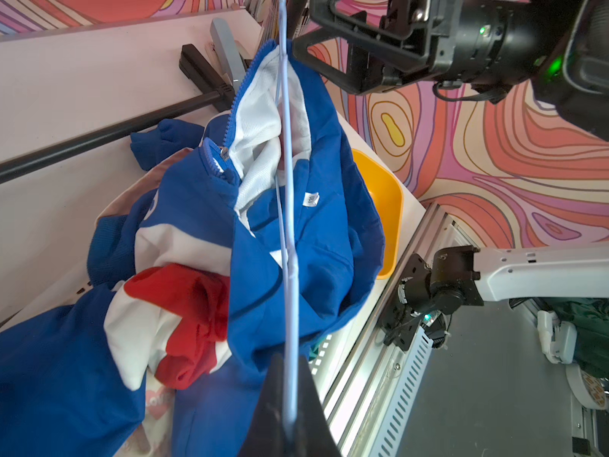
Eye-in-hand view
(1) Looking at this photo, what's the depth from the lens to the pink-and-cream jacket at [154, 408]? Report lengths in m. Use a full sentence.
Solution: Looking through the camera, the pink-and-cream jacket at [154, 408] is about 0.216 metres away.
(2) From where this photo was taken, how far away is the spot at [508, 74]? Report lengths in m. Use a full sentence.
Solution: The distance between the lens and the spot at [508, 74] is 0.234 metres.
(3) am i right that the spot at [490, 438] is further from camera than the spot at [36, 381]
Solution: yes
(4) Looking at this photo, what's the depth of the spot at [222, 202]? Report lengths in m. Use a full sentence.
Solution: The estimated depth of the spot at [222, 202] from the camera is 0.176 metres.
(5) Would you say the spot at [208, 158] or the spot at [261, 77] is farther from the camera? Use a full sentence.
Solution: Of the spot at [208, 158] and the spot at [261, 77], the one with the larger depth is the spot at [261, 77].
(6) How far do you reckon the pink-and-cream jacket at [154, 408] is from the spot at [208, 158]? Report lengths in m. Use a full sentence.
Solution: distance from the pink-and-cream jacket at [154, 408] to the spot at [208, 158] is roughly 0.209 metres
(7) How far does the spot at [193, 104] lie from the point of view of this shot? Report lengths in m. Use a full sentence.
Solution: The distance between the camera and the spot at [193, 104] comes out to 0.439 metres.
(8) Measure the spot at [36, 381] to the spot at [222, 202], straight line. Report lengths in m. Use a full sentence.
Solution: The Euclidean distance from the spot at [36, 381] to the spot at [222, 202] measures 0.164 metres.
